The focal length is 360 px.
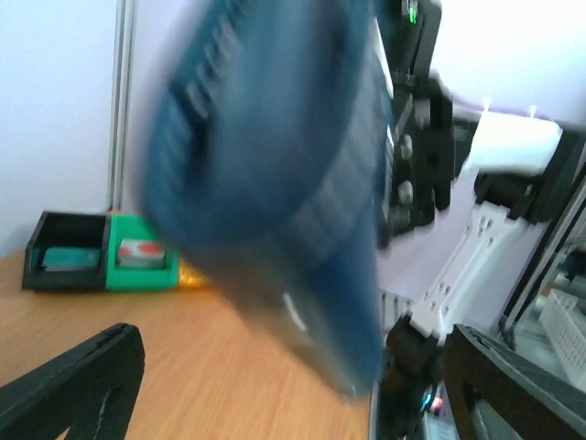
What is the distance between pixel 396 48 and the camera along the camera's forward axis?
0.22 m

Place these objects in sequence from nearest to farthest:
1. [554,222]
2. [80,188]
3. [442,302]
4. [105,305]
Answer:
[442,302] → [105,305] → [554,222] → [80,188]

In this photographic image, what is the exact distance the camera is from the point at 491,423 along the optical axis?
7.9 centimetres

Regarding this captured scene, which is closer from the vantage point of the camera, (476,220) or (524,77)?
(476,220)

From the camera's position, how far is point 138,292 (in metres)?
0.66

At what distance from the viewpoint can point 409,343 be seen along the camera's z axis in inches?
20.41

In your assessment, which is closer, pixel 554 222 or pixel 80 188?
pixel 554 222

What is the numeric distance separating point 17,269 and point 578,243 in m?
1.06

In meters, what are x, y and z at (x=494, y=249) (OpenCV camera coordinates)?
(0.266, 0.042, 0.463)

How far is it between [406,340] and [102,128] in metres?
0.80

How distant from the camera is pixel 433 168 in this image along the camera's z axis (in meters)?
0.18

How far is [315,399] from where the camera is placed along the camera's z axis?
53.6 centimetres

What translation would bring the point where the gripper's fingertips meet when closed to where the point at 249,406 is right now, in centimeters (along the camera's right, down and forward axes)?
(-5.7, 23.1, 40.3)

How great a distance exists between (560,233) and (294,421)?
621 mm

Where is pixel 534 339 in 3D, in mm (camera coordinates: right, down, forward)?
(565, 283, 821)

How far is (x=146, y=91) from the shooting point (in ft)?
2.77

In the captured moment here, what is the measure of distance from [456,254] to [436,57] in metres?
0.40

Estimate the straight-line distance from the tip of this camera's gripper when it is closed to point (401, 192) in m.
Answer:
0.11

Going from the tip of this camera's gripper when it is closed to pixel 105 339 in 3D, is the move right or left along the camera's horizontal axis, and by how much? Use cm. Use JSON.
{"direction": "left", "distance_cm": 4.3}

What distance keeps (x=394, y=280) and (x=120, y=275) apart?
596 mm

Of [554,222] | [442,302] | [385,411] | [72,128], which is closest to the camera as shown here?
[442,302]

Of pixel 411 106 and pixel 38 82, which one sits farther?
pixel 38 82

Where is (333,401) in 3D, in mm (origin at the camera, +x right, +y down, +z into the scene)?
(66, 279, 541)

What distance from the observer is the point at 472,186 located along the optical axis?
74.1cm

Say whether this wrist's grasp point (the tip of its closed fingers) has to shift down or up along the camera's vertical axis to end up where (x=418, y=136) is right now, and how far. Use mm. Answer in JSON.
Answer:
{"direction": "up", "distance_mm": 75}

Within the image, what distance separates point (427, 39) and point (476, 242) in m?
0.34

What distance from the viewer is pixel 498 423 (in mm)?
78
